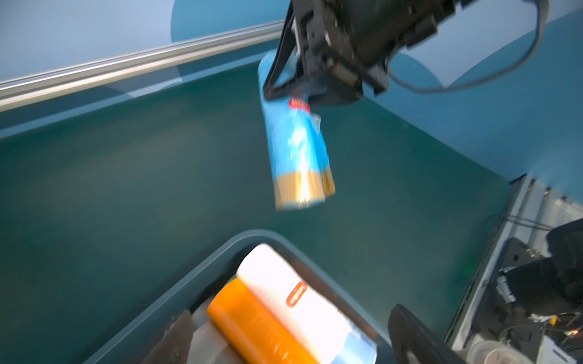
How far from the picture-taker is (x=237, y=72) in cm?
56.5

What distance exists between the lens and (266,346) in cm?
17.8

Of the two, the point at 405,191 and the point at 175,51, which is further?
the point at 175,51

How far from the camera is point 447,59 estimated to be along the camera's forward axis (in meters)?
0.426

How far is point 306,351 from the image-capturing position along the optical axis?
181 millimetres

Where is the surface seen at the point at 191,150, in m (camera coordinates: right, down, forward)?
(-0.184, -0.079, 0.390)

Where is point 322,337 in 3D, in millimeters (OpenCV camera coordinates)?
(32, 117, 179)

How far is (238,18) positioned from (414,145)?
524 mm

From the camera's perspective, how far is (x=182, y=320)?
8.5 cm

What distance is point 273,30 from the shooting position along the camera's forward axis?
22.14 inches

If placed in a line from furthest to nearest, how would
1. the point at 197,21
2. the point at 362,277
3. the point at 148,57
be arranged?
the point at 197,21, the point at 148,57, the point at 362,277

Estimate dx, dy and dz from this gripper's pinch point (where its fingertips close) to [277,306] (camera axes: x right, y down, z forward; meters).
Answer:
(-0.009, 0.048, 0.096)

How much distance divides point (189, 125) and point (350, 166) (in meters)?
0.344

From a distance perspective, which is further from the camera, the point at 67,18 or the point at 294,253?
the point at 67,18

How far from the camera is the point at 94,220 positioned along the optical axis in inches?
11.78

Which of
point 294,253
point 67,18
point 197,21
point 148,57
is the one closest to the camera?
point 294,253

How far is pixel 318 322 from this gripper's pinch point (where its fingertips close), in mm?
109

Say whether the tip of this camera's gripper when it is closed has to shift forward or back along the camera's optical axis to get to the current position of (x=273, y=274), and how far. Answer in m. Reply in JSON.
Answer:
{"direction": "forward", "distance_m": 0.107}

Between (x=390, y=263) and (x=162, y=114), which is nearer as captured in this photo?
(x=390, y=263)

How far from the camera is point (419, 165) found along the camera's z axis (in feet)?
1.437

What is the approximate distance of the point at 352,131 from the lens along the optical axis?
473 mm

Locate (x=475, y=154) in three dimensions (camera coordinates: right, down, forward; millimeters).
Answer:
(442, -88, 478)

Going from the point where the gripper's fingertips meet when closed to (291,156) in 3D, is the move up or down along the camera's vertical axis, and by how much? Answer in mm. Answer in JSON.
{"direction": "up", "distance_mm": 83}

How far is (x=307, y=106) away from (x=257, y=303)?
18.7 centimetres

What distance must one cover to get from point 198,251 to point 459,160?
1.859 ft

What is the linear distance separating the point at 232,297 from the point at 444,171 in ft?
1.568
